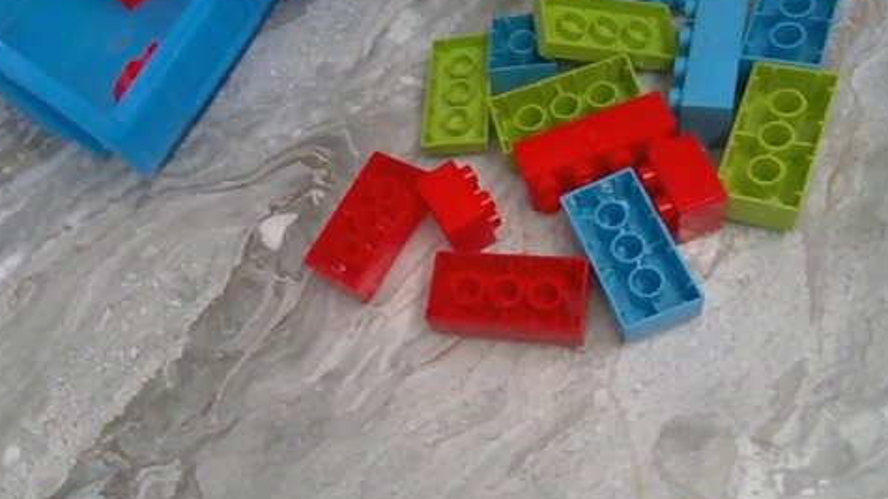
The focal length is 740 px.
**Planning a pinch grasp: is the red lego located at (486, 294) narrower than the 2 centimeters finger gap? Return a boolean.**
false

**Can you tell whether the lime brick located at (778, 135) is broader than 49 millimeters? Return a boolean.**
false

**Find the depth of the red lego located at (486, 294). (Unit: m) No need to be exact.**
0.30

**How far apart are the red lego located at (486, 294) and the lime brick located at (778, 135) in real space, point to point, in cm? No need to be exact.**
13

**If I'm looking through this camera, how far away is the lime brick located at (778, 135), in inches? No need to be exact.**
12

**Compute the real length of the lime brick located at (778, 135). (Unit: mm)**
67

